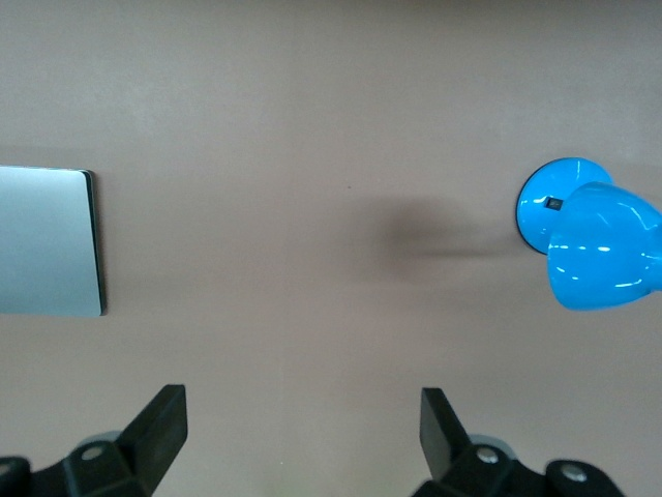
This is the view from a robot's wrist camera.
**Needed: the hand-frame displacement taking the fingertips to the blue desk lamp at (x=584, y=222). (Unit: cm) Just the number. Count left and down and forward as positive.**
(-22.8, -6.3, +18.3)

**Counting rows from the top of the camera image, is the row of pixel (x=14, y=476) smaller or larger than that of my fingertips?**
larger

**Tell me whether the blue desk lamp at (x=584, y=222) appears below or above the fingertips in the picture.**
above

